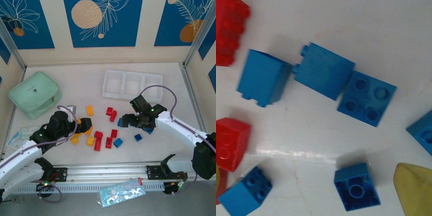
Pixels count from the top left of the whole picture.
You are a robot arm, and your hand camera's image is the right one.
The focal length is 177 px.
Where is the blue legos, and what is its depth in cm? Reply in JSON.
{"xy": [323, 69], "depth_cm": 13.4}
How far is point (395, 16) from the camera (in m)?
0.143
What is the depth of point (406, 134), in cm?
15.7
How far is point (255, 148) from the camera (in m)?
0.197
